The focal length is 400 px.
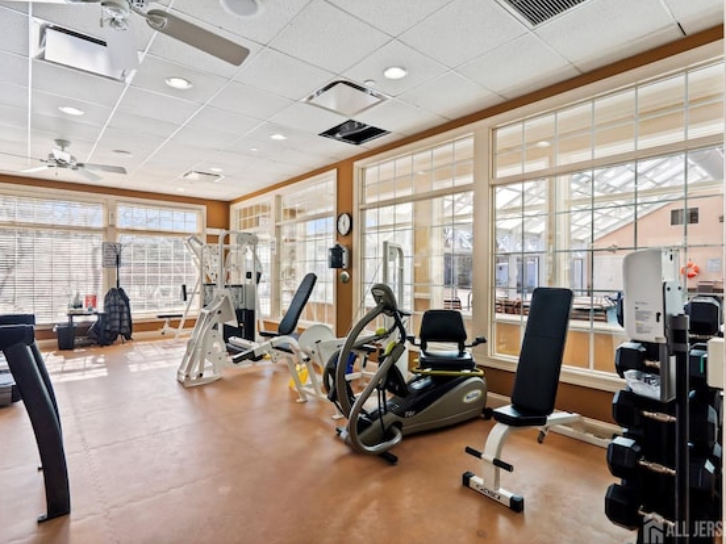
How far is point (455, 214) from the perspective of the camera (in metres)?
4.42

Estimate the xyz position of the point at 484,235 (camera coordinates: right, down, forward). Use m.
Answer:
(1.20, -0.36, 3.99)

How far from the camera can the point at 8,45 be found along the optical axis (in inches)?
112

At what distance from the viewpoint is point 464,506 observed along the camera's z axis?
7.50ft

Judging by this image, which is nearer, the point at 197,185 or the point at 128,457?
the point at 128,457

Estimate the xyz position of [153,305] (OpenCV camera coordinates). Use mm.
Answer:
(-4236, 678, 8100)

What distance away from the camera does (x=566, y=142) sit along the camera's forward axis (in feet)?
11.8

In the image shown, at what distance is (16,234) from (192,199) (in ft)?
9.72

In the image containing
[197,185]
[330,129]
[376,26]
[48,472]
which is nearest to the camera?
[48,472]

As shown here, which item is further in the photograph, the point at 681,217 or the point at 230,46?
the point at 681,217

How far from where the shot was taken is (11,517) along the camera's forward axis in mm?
2164

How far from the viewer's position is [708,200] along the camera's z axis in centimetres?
280

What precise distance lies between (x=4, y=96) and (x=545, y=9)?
454 cm

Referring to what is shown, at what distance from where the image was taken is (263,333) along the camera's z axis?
4.82 meters

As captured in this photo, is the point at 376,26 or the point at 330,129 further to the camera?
the point at 330,129

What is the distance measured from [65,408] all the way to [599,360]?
4891mm

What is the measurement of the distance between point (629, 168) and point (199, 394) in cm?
460

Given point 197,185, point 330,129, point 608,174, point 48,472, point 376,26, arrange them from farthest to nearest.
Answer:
point 197,185
point 330,129
point 608,174
point 376,26
point 48,472

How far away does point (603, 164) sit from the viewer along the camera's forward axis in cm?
325

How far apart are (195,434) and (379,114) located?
3.44 m

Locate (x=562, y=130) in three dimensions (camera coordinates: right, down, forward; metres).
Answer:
(1.84, -1.31, 3.73)

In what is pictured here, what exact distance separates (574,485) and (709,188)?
222cm

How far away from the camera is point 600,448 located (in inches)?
120
